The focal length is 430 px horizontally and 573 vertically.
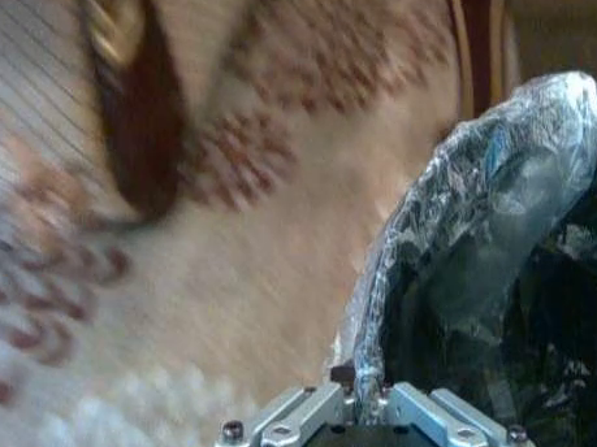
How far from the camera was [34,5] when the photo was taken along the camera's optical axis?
0.521 metres

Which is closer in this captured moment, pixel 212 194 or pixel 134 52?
pixel 134 52

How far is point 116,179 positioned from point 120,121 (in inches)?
2.57

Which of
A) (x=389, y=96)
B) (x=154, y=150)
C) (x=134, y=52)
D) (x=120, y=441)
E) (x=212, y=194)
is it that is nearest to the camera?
(x=120, y=441)

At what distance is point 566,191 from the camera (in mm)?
189

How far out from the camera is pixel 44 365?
0.619 meters

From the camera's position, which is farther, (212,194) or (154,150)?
(212,194)

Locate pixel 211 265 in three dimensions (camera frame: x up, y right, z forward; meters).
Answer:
(-0.050, -0.137, 0.689)

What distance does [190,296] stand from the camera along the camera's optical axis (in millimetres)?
658

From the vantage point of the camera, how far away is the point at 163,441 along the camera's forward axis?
21.06 inches

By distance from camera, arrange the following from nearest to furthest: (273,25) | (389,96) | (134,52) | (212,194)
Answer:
1. (134,52)
2. (212,194)
3. (389,96)
4. (273,25)

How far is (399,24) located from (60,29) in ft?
2.423

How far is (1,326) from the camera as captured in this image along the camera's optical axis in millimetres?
669

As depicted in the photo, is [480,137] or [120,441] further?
[120,441]

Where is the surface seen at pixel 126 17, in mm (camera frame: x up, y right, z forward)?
(200, -220, 571)

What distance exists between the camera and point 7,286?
71.1 centimetres

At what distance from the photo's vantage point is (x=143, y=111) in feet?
2.098

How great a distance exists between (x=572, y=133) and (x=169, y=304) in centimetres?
58.1

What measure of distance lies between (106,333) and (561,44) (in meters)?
0.988

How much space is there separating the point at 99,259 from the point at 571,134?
70.6 cm

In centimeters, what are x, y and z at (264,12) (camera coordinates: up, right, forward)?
(41.8, -8.6, 113.3)

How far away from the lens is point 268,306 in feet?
2.073

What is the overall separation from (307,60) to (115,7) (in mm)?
509
